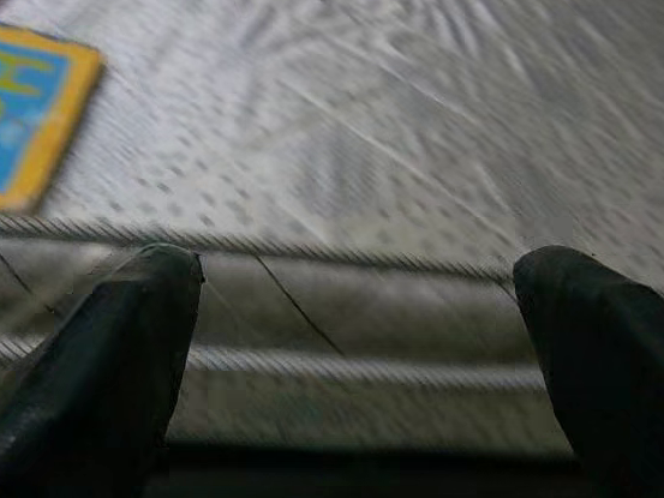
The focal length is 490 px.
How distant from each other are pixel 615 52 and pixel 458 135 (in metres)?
0.34

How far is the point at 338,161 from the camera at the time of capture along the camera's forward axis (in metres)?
0.34

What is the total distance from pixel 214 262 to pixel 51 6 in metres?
0.31

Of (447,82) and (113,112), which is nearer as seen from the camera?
(113,112)

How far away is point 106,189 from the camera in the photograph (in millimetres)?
283

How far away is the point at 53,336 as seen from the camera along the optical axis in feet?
0.20

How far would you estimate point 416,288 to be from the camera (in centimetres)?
28.4

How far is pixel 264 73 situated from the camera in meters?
0.40

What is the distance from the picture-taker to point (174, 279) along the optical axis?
8.4cm

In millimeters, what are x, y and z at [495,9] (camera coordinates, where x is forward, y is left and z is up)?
(600, -202, 297)

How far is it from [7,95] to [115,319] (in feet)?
1.02

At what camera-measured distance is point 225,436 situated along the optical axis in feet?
1.19

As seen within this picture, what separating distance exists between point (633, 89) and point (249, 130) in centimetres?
41.9

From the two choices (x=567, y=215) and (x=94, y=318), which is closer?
(x=94, y=318)

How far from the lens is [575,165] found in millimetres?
390

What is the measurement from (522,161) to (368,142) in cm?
12.3

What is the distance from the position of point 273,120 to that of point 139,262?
28.8 centimetres

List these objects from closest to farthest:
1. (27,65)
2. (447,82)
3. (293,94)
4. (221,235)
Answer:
(221,235) → (27,65) → (293,94) → (447,82)

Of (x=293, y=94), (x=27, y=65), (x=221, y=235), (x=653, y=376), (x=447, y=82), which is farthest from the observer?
(x=447, y=82)

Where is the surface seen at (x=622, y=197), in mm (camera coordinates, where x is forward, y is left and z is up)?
(372, -219, 39)

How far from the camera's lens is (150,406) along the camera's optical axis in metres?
0.07

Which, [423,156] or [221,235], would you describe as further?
[423,156]

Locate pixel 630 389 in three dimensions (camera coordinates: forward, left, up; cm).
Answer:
(6.9, -4.1, -1.9)
